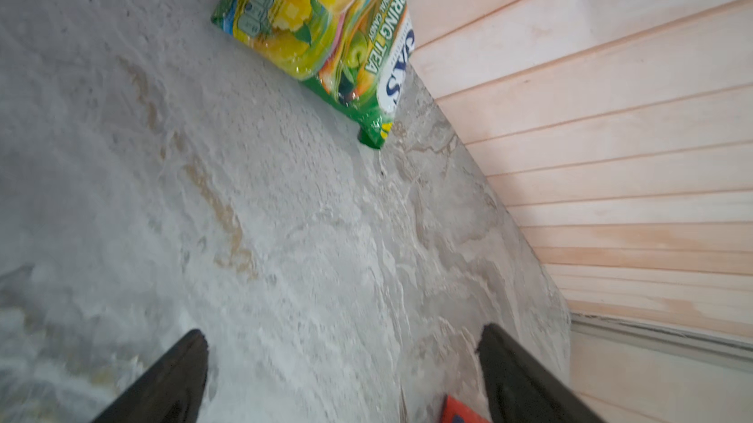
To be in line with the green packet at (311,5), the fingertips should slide 0.017 m to the left.
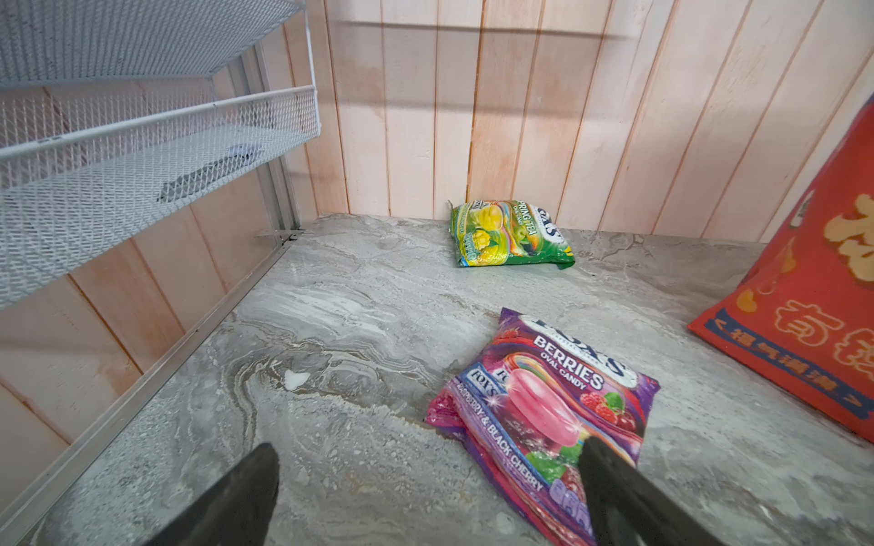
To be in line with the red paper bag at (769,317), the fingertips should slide 0.258 m to the right.
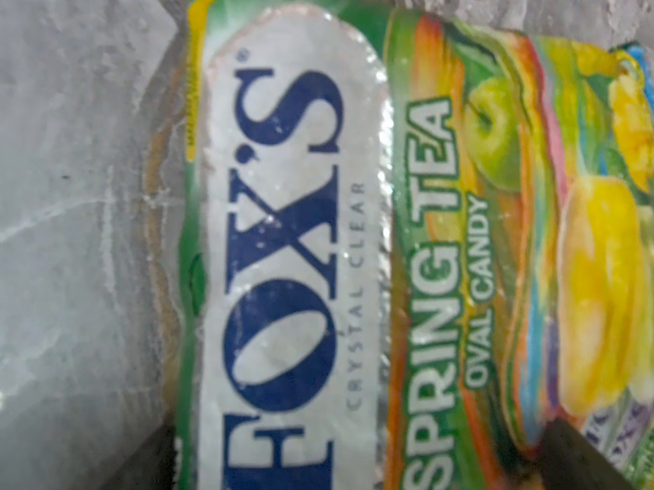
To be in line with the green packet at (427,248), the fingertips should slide 0.014 m to the right.
